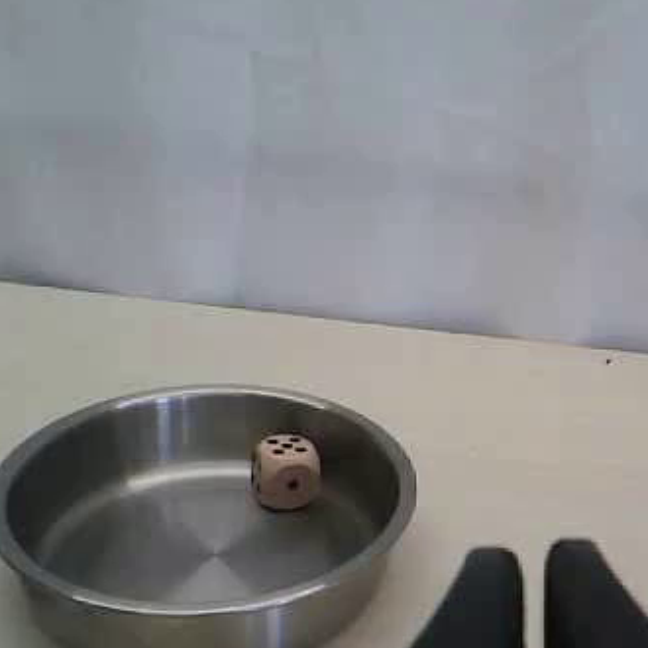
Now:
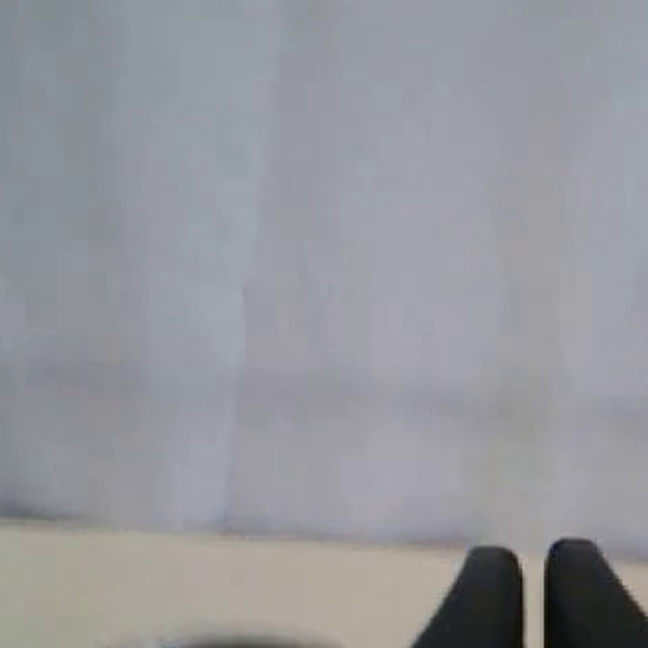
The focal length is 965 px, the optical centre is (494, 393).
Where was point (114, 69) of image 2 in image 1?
out of view
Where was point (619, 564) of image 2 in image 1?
[637, 353]
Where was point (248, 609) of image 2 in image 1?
[260, 373]
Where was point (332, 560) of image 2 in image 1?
[345, 333]
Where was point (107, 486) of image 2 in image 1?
[112, 248]
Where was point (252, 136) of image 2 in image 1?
out of view
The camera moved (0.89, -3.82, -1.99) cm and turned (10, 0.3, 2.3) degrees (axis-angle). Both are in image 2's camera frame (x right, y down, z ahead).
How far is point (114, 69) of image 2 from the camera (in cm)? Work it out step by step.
In image 1: out of view, so can't triangulate
Depth ≈ 59.3 cm
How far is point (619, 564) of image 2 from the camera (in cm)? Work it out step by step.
In image 1: (637, 353)
Lens distortion: small
Corrected for the turn = (637, 353) rotated by (-10, -0.3, -2.3) degrees = (635, 516)
Parallax in y = 516 - 564 = -48 px
Pixels from centre = 516 - 393 = 123 px
Depth = (focal length × move down - pixels from centre × move ahead) / parallax = (965 × (-3.82) - 123 × (-1.99)) / (-48) = (-3686.3 - (-244.77)) / (-48) = -3441.53 / (-48) = 71.7 cm
